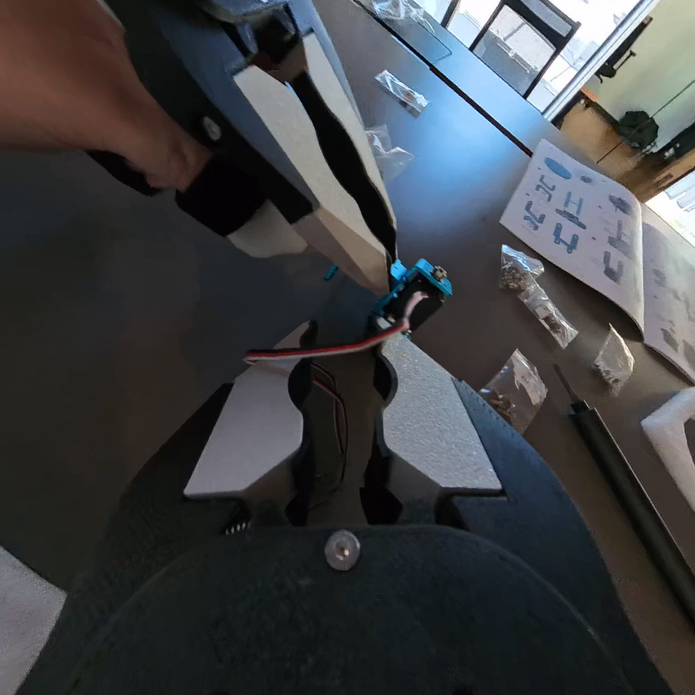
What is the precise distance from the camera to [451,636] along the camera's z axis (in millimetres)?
41

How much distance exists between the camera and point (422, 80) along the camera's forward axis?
0.377 meters

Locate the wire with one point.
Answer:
(338, 348)

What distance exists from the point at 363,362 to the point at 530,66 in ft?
8.129

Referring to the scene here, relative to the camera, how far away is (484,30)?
5.489 feet

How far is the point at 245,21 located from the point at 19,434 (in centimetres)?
16.5

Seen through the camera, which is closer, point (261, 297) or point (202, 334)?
point (202, 334)

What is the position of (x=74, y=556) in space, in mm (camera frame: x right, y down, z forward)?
(-99, 75, 105)

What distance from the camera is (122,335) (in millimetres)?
139

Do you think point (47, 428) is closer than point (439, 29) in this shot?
Yes

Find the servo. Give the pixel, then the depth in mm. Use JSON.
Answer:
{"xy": [420, 308], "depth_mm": 154}

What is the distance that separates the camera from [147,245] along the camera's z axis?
160 mm

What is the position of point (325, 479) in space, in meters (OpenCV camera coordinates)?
(-0.011, 0.066, 0.146)

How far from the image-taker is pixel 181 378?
14.1 centimetres

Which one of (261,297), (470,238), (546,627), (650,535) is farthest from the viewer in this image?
(470,238)

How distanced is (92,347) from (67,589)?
92mm

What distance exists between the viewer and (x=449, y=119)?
0.360m

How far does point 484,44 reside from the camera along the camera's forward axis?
1.729 meters

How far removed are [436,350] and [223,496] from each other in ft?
0.564
